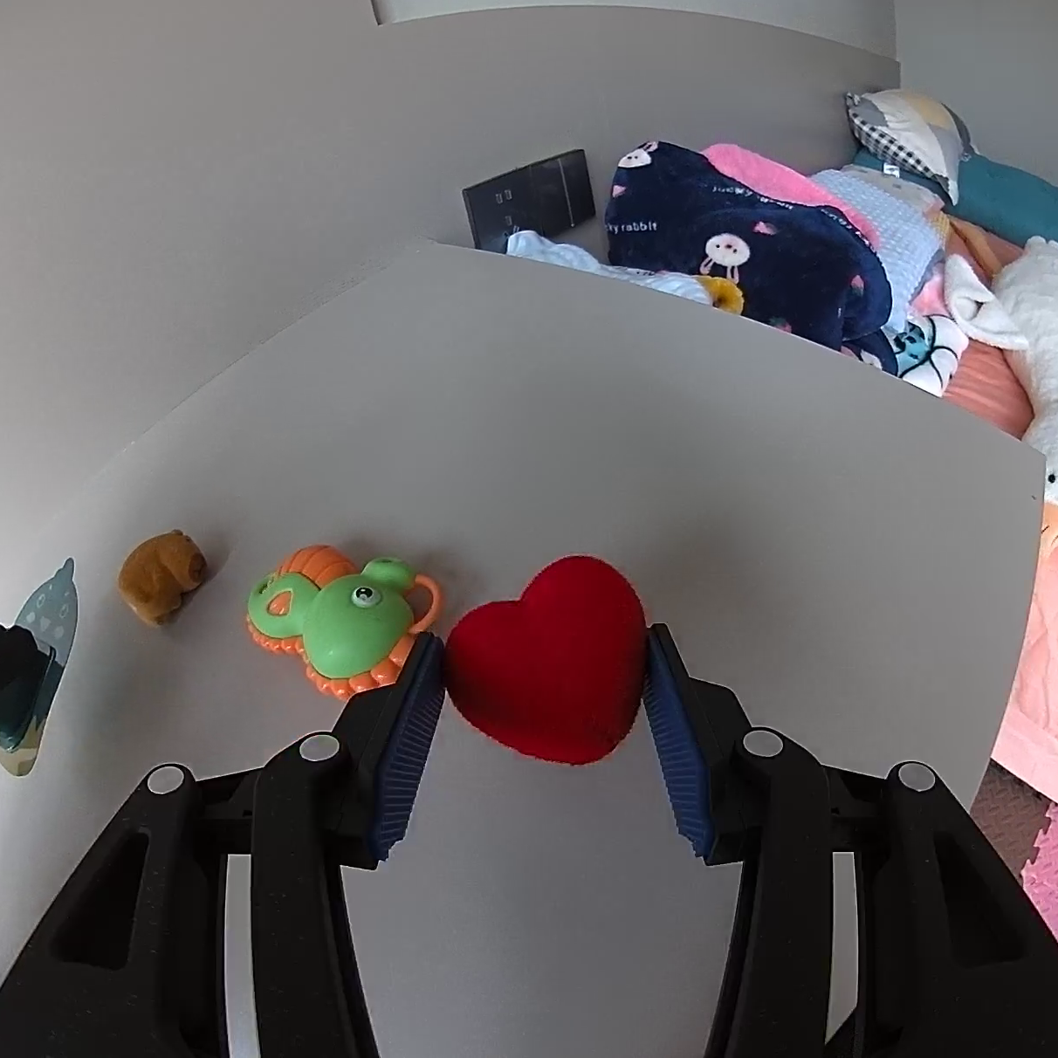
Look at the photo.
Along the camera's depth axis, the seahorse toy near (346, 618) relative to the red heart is farther.
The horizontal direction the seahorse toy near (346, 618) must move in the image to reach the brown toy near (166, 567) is left.
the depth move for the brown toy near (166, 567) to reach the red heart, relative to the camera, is closer
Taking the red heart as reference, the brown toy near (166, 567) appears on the left side in the photo.
